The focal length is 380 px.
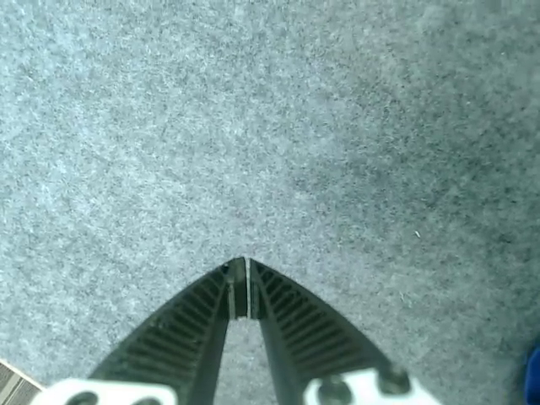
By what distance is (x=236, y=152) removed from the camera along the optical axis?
0.20 meters

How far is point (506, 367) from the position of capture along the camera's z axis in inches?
8.58

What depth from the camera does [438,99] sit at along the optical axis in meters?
0.19

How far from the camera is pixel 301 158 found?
0.20m

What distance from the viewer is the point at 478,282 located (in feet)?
0.69

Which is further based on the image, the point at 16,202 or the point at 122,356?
the point at 16,202

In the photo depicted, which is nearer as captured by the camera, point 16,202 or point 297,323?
point 297,323

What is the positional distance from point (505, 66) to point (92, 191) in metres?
0.22

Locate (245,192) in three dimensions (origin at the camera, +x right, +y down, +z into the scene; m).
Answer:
(-0.012, -0.006, 0.207)

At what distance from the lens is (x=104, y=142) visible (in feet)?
0.68

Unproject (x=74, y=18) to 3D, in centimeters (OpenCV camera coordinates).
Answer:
(-9.8, -9.4, 19.4)

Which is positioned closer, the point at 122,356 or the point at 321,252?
the point at 122,356

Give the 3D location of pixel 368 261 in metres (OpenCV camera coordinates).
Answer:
(0.055, 0.031, 0.210)

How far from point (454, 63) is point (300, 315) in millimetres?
154

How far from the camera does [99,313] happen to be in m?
0.23

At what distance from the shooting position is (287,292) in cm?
11.4

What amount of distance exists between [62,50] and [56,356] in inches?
6.99

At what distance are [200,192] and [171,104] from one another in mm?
49

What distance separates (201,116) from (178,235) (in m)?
0.07

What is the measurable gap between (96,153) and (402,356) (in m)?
0.21

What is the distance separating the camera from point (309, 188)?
20.4 cm
